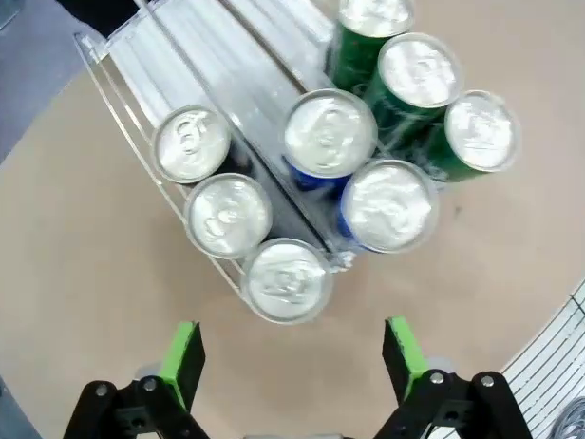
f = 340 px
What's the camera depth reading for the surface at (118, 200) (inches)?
13.1
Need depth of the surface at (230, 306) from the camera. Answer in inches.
12.9
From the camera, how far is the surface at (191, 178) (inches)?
8.1
